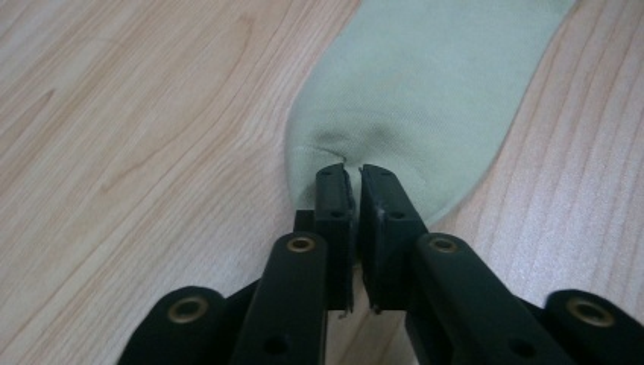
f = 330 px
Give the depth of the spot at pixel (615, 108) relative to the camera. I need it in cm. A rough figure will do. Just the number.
12

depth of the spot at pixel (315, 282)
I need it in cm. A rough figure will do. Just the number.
6

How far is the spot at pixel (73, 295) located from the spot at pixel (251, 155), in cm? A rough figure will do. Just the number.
8

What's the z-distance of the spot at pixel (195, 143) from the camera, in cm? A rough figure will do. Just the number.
13

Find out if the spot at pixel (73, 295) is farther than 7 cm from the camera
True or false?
true

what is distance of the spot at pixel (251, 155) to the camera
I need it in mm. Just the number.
127

